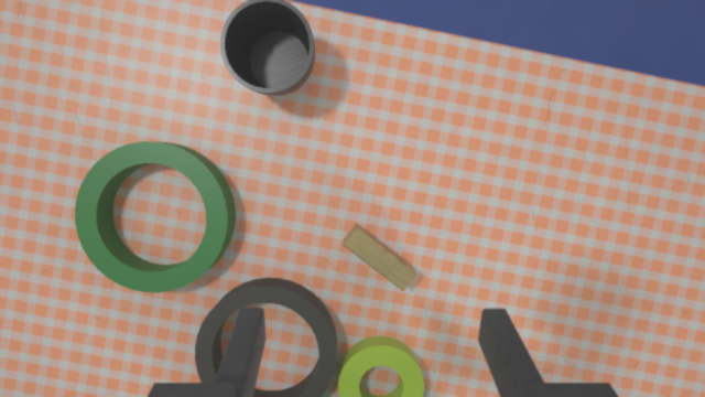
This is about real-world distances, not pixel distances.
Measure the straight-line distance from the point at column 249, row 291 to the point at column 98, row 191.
Roughly 12.4 cm.
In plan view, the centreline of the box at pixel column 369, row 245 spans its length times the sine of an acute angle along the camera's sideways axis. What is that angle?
Roughly 50 degrees.
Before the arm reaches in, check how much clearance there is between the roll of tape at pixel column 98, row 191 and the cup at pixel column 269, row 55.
Roughly 6.1 cm.
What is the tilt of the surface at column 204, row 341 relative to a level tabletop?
Roughly 0 degrees.
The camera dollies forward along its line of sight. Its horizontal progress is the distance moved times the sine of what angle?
Roughly 5 degrees.
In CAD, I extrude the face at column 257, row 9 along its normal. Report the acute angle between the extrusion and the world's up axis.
Roughly 88 degrees.
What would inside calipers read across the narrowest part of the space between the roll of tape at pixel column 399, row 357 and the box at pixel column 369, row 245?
Roughly 4.2 cm.
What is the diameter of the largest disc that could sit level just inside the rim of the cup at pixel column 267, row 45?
Roughly 5.1 cm.
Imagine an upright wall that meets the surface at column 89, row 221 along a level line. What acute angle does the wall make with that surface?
Roughly 90 degrees.
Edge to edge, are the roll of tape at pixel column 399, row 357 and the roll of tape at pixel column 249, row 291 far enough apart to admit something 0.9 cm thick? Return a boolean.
False
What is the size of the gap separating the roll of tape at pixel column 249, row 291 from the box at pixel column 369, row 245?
Roughly 4.6 cm.
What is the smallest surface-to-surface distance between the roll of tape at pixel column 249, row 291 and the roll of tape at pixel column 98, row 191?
Roughly 2.2 cm.
